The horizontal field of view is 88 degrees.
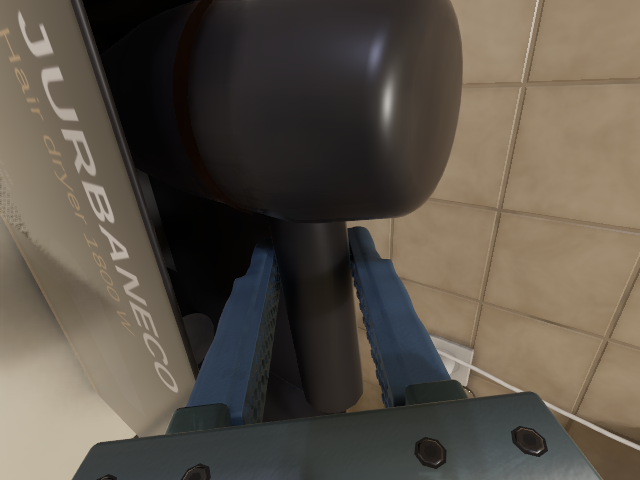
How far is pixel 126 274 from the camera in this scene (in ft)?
0.428

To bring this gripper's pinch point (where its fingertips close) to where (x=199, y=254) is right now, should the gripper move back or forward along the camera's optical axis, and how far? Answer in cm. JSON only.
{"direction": "forward", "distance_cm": 14.5}

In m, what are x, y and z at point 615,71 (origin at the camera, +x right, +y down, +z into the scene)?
(0.290, -0.165, 0.324)

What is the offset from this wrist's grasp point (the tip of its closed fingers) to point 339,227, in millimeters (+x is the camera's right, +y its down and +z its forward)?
(11, -9, -37)

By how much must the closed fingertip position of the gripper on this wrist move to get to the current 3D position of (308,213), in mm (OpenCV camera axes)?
(0, -12, -66)

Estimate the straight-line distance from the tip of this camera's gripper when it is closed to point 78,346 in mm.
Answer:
232

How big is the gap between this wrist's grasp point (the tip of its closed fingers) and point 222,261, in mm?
152

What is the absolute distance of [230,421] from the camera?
74mm

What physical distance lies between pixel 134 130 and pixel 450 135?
11.0 cm

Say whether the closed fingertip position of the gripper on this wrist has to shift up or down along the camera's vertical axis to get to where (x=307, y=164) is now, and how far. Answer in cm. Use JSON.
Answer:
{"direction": "up", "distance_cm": 2.3}

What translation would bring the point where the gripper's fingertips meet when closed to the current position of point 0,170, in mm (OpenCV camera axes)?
(-172, -42, 13)

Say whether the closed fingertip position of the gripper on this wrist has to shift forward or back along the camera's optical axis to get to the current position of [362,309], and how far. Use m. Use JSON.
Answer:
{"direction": "back", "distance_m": 0.051}

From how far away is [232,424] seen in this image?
75 mm

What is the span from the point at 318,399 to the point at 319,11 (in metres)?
0.158

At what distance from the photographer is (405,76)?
72 millimetres

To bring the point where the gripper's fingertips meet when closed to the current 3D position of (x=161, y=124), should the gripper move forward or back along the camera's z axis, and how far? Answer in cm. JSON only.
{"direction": "back", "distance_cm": 6.2}

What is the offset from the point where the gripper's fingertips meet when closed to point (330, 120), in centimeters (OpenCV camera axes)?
(0.6, -3.1, -9.2)

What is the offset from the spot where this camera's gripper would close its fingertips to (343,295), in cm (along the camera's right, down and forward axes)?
(1.3, 2.0, -2.7)

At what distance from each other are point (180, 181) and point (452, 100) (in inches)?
3.93

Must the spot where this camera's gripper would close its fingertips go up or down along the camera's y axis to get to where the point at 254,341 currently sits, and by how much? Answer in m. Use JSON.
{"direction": "down", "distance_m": 0.026}
